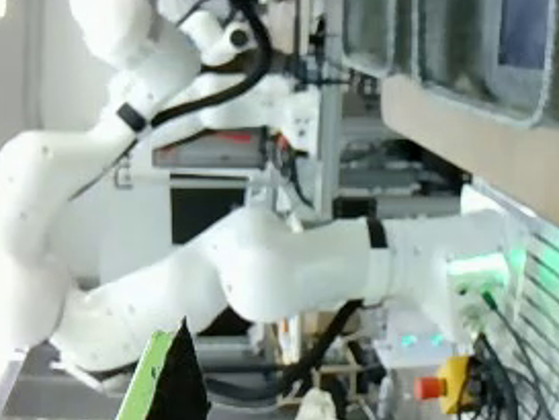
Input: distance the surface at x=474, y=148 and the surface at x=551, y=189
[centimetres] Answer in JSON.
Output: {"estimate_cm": 18}
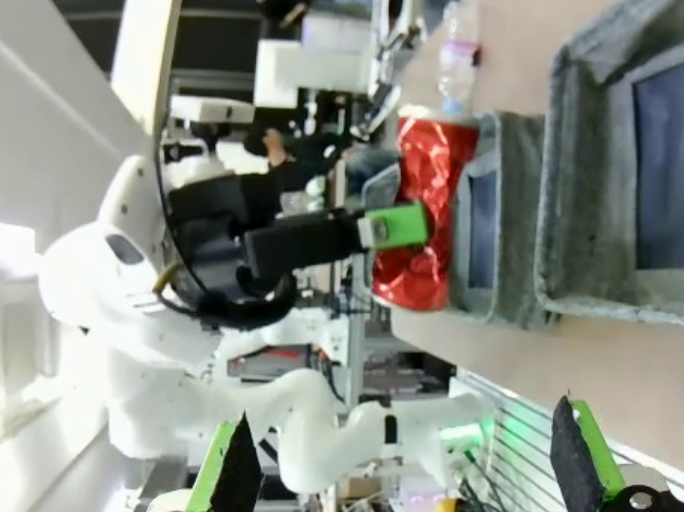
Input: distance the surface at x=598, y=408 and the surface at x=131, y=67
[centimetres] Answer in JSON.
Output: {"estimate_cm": 603}
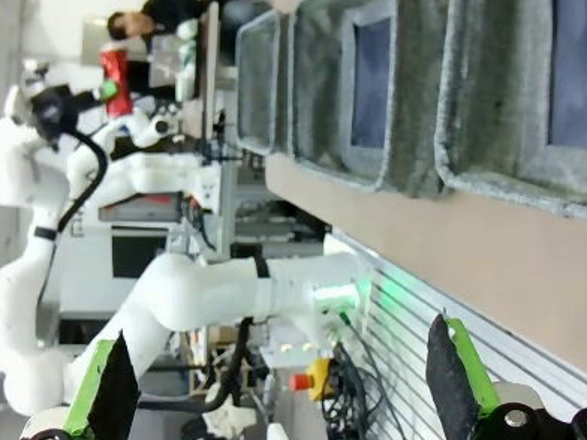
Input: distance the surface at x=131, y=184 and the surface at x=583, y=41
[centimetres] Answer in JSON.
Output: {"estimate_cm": 235}
